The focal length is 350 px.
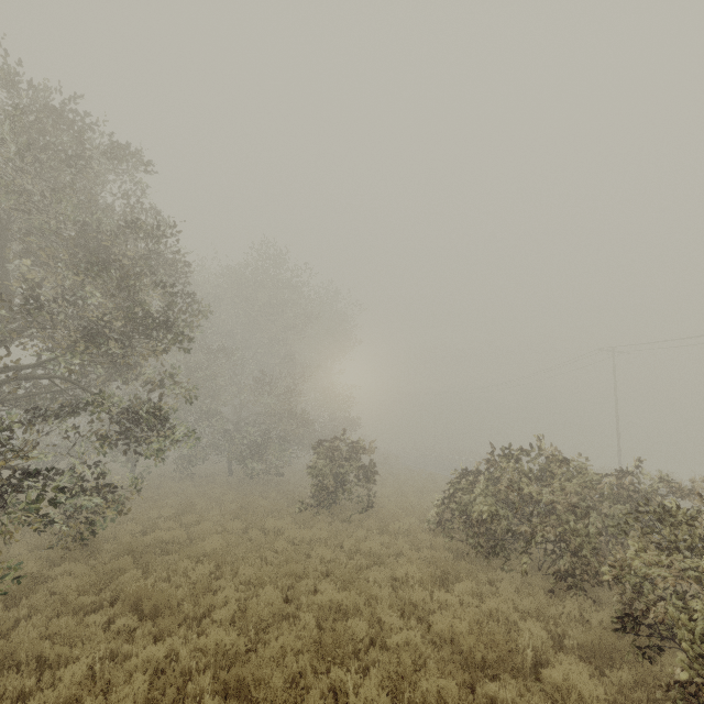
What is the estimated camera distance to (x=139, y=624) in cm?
632

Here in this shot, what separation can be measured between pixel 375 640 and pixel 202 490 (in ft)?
56.2

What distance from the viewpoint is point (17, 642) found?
19.2 feet

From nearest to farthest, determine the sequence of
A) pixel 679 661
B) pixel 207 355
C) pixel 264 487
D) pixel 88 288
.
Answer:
pixel 679 661 < pixel 88 288 < pixel 264 487 < pixel 207 355

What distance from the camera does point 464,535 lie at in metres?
11.2

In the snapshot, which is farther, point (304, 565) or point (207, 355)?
point (207, 355)

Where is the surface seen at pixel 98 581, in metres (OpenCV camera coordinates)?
(-5.49, 4.96, 7.62)

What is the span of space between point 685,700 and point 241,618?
674cm

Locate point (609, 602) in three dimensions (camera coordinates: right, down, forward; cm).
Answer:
(569, 552, 776)

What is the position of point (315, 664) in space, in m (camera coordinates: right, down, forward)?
(-0.56, 4.75, 5.34)

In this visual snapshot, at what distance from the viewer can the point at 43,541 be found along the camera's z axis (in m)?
10.7

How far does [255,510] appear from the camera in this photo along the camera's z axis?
14.9 meters

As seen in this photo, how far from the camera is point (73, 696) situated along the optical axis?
4.46m

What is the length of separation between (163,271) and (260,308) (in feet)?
43.9

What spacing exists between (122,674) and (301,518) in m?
8.96

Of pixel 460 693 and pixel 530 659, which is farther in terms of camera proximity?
pixel 530 659

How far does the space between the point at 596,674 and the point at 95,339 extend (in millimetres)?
11423

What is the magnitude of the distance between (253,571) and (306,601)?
1.91 meters

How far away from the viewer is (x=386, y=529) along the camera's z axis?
1293cm

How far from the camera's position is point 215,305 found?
23.5 metres

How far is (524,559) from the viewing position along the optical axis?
8195 millimetres

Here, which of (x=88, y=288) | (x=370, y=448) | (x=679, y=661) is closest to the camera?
(x=679, y=661)

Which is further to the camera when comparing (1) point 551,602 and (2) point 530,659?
(1) point 551,602
